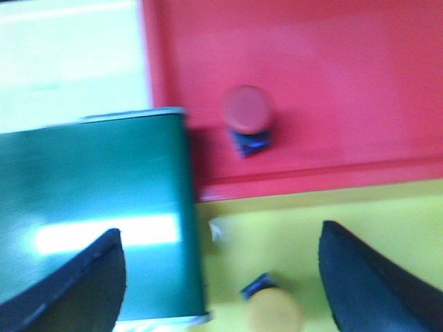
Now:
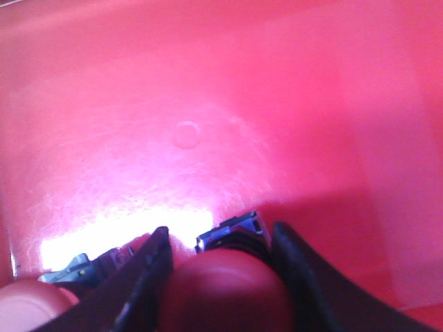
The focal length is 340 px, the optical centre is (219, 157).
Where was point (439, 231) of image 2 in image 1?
[427, 127]
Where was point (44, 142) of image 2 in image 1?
[213, 60]
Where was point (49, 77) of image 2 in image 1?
[220, 26]
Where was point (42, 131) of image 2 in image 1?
[213, 54]
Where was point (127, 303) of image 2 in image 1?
on the gripper
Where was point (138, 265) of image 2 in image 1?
on the gripper
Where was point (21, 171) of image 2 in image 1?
[198, 73]
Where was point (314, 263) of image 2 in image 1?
on the gripper
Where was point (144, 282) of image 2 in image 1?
on the gripper
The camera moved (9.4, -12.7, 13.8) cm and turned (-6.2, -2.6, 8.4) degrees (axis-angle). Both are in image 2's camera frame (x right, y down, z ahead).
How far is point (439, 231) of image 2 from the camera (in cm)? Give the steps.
In image 1: (427, 127)
Lens distortion: small
Without the rotation = (427, 127) rotated by (6.2, 2.6, -8.4) degrees = (444, 55)
Parallax in y = 55 - 231 = -176 px
Pixels from centre = 55 - 157 = -102 px
Depth = (focal length * move down - pixels from centre * move ahead) / parallax = (340 * (-12.7) - (-102) * 13.8) / (-176) = (-4318 - (-1407.6)) / (-176) = -2910.4 / (-176) = 16.5 cm
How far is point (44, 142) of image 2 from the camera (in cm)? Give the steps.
In image 1: (213, 60)
Lens distortion: small
Without the rotation = (213, 60) rotated by (6.2, 2.6, -8.4) degrees = (211, 20)
Parallax in x = 211 - 44 = 167 px
Pixels from centre = 211 - 219 = -8 px
Depth = (focal length * move right - pixels from centre * move ahead) / parallax = (340 * 9.4 - (-8) * 13.8) / 167 = (3196 - (-110.4)) / 167 = 3306.4 / 167 = 19.8 cm
